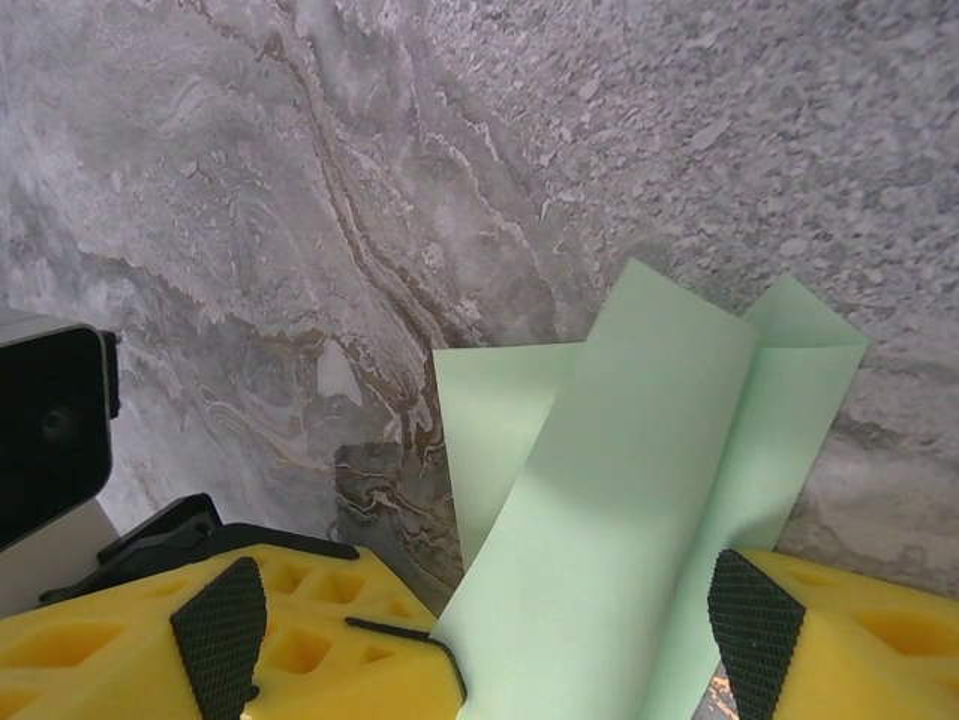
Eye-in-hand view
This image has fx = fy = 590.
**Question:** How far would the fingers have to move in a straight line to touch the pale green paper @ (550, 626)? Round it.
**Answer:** 2 centimetres

